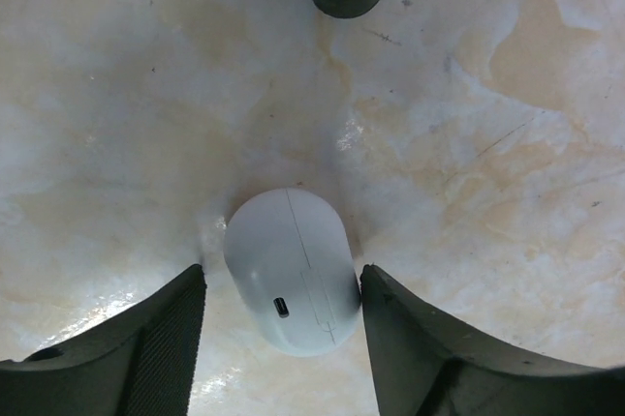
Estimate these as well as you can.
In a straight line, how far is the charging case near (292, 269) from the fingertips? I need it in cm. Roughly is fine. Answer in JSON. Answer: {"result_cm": 2}
